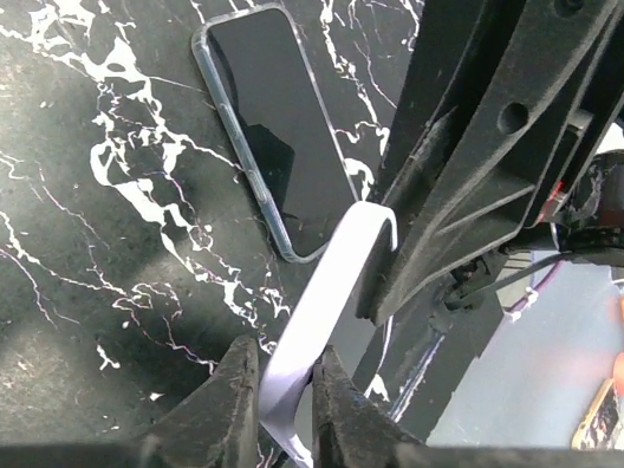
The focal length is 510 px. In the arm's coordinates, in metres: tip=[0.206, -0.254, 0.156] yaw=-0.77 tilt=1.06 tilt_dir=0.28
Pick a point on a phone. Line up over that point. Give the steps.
Phone: at (245, 44)
Spot straight below the gripper: (101, 319)
Gap right in the picture ≈ 0.078 m
Gap up in the picture ≈ 0.157 m
Picture right, in the arm's axes = (cos(yaw), sin(yaw)) = (cos(-0.77), sin(-0.77)) = (0.718, -0.696)
Picture up, in the arm's axes = (-sin(yaw), cos(yaw)) = (0.696, 0.718)
Move = gap right × picture right + gap up × picture up = 0.078 × (0.718, -0.696) + 0.157 × (0.696, 0.718) = (0.165, 0.058) m
Goal = tip + move = (0.206, -0.254) + (0.165, 0.058) = (0.371, -0.196) m
Length of the move = √(0.165² + 0.058²) = 0.175 m
Lined up to begin with (within 0.02 m)? 0.175 ≥ 0.02, so no
